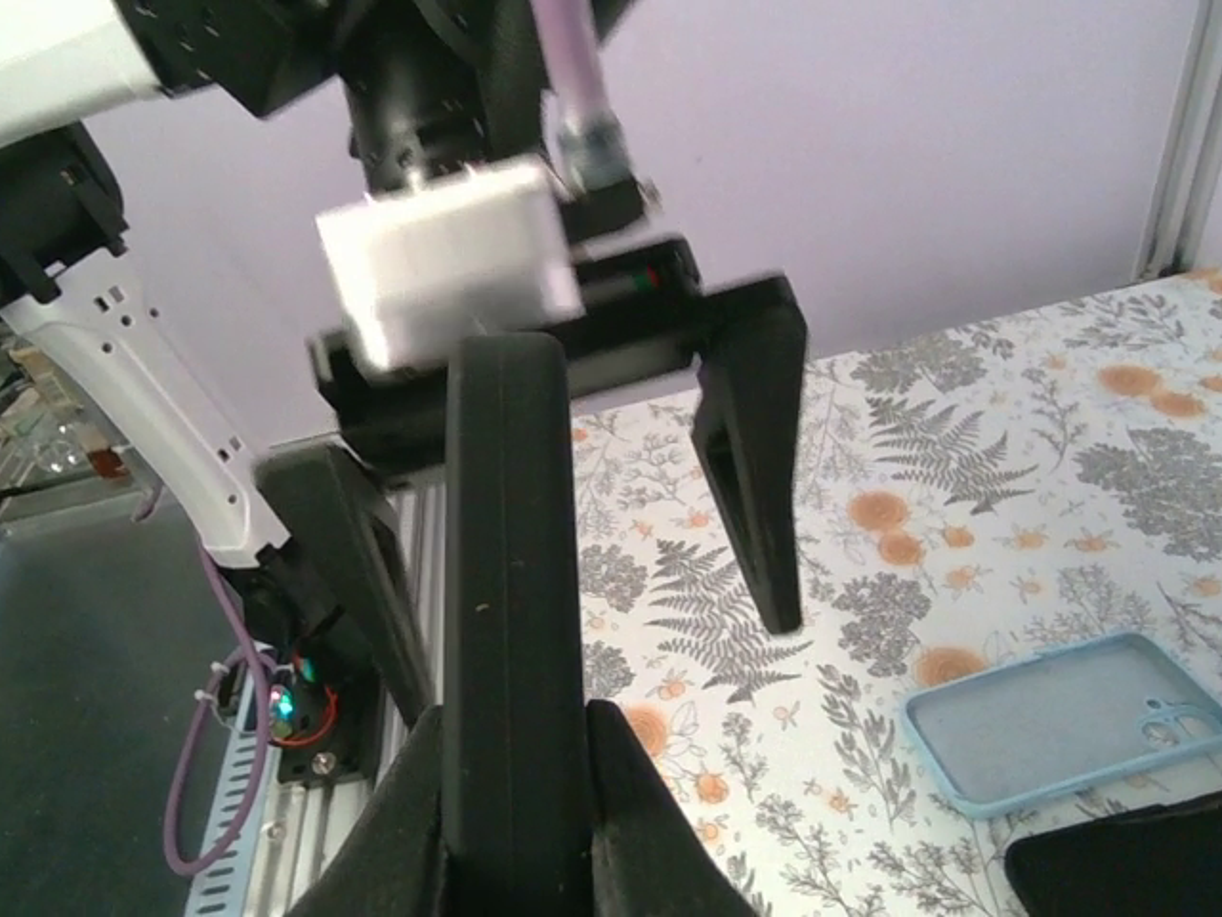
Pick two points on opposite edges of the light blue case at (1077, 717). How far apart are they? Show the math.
Actual span: about 15.5 cm
Edges: (926, 762), (1197, 682)
Span in the image = sqrt((1197 - 926)^2 + (762 - 682)^2) = 283 px
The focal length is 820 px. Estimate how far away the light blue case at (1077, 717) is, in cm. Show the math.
Depth = focal length * actual span / span in the image = 820 * 15.5 / 283 = 44.9 cm
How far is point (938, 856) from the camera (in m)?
0.420
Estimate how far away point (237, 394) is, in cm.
83.3
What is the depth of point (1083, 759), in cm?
43.4
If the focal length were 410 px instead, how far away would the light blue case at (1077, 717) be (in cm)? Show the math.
Depth = focal length * actual span / span in the image = 410 * 15.5 / 283 = 22.5 cm
